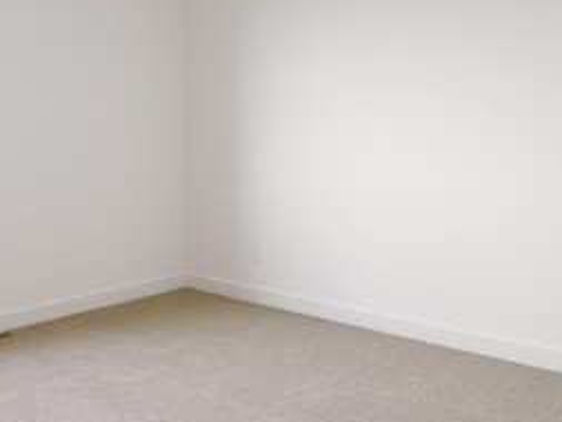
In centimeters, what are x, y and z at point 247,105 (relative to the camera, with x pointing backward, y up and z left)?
(-459, 71, 22)

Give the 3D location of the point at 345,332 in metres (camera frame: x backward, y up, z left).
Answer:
(-4.03, -0.66, -0.36)

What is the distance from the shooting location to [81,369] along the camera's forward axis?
3.37m

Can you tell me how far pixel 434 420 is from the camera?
2851 mm

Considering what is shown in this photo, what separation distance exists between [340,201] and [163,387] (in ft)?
5.19

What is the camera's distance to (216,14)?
4.68 metres

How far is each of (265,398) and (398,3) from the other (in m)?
2.20

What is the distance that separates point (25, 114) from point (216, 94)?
1.32 metres

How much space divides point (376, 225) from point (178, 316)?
51.7 inches

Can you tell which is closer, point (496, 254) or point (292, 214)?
point (496, 254)

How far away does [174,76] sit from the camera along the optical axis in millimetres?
4855

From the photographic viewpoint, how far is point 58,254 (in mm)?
4242

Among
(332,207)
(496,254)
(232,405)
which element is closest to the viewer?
(232,405)

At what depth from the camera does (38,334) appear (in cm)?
393

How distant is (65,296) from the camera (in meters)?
4.31

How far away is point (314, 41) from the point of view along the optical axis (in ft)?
13.8

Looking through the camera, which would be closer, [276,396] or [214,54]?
[276,396]

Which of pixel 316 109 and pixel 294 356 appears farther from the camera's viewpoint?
pixel 316 109

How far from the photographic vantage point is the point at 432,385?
3.23 metres

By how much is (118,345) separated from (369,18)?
226cm

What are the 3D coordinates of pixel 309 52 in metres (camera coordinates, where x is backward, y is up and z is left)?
(-4.22, 0.99, -0.18)

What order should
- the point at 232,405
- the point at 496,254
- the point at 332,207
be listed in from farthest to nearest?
the point at 332,207 → the point at 496,254 → the point at 232,405

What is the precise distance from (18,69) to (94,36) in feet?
1.87
